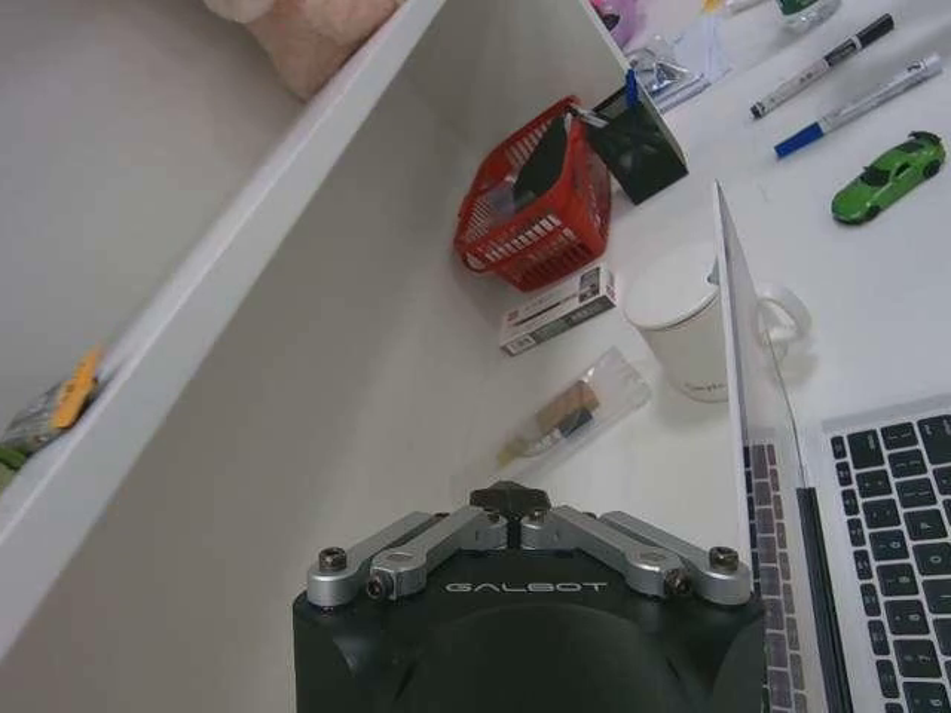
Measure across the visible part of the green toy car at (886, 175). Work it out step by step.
Actual span ≈ 3.4 cm
Opposite edges: (875, 161), (901, 196)
Span in the image = √((901 − 875)² + (196 − 161)²) = 44 px
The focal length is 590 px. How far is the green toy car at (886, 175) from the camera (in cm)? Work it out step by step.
Depth = focal length × actual span / span in the image = 590 × 3.4 / 44 = 45.6 cm
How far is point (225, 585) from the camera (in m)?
0.418
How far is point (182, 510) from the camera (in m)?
0.414
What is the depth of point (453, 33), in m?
0.757
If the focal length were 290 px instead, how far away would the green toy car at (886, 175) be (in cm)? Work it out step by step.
Depth = focal length × actual span / span in the image = 290 × 3.4 / 44 = 22.4 cm
